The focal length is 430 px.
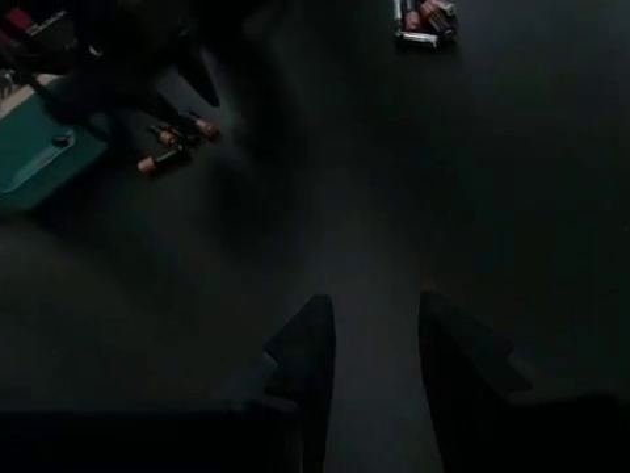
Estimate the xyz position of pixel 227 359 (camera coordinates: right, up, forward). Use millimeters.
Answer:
(-63, -89, 311)

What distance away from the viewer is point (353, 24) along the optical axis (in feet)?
1.45

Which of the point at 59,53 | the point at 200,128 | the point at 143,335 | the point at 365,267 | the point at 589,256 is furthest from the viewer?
the point at 59,53

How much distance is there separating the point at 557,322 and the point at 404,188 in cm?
13.8

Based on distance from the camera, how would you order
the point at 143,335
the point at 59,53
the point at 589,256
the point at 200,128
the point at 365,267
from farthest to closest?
the point at 59,53 > the point at 200,128 > the point at 143,335 > the point at 365,267 > the point at 589,256

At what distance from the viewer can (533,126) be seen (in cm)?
30.4

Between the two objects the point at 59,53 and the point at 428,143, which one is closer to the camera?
the point at 428,143

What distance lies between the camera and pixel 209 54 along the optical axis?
518 millimetres

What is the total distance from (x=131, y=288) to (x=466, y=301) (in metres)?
0.28

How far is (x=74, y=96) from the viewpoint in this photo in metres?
0.33

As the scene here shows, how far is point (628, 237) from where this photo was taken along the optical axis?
245 mm

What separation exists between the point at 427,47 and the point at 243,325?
0.951 ft

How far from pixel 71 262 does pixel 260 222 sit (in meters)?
0.21

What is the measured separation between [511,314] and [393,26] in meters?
0.30

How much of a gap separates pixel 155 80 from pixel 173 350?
1.176 feet

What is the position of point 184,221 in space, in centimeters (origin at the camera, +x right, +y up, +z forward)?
(-12.0, 1.4, 39.7)

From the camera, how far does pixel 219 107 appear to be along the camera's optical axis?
0.46 m

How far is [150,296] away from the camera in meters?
0.37

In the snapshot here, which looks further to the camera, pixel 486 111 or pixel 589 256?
pixel 486 111

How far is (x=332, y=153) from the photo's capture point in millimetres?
366

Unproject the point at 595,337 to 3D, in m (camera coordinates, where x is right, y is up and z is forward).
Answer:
(0.155, -0.055, 0.228)

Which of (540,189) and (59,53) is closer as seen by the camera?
(540,189)

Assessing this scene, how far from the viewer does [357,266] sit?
0.31 metres
